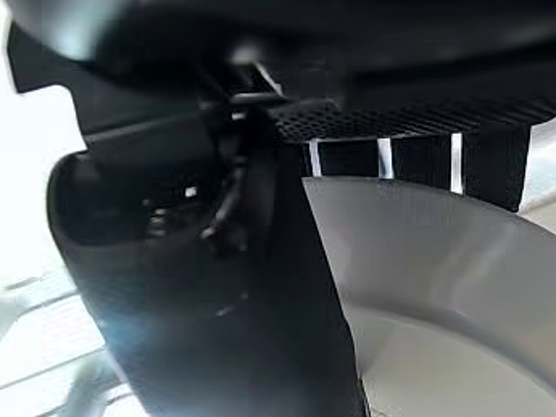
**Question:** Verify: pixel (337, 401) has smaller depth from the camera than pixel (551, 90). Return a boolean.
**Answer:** False

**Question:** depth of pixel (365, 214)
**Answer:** About 113 millimeters.

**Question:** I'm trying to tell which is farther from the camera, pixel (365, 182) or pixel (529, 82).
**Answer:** Farther: pixel (365, 182)

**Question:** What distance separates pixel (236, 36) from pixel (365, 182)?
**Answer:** About 67 millimeters apart.

